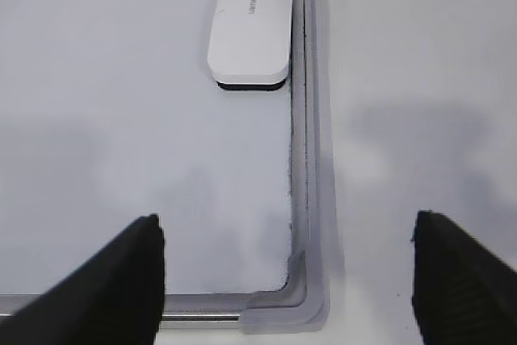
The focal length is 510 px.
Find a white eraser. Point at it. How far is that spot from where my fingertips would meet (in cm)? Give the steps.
Where the fingertips would meet: at (286, 246), depth ≈ 12.1 cm
White eraser: at (250, 33), depth ≈ 38.3 cm
Ahead = object depth − fingertip depth = 38.3 − 12.1 = 26.2 cm
Right of the fingertips ≈ -2.9 cm
Down from the fingertips ≈ -10.5 cm
Distance = √(ahead² + right² + down²) = √(26.2² + (-2.9)² + (-10.5)²) = 28.4 cm
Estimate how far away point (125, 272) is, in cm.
9.6
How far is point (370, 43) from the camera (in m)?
0.430
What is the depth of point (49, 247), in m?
0.319
